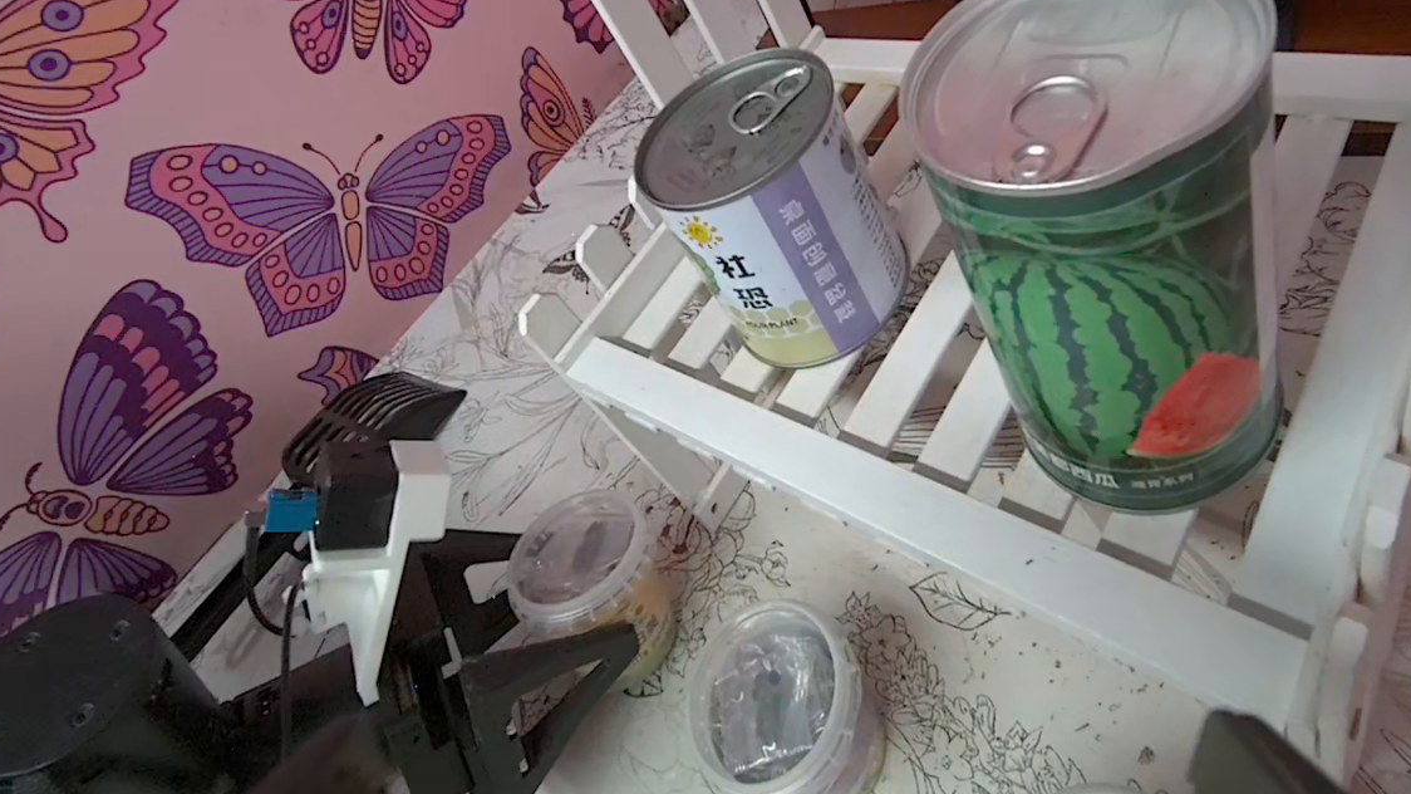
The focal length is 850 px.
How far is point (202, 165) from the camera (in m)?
0.65
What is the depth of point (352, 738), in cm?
9.2
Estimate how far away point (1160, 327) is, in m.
0.18
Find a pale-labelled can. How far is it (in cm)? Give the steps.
Pixel: (750, 157)
Edge pixels: (710, 73), (831, 360)
Size in the image = sqrt((831 - 710)**2 + (360 - 73)**2) = 311 px
Physical size ~ 10.8 cm
Depth = focal length * physical size / size in the image = 850 * 10.8 / 311 = 29.5 cm
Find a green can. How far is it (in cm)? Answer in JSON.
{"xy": [1092, 78], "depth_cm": 17.5}
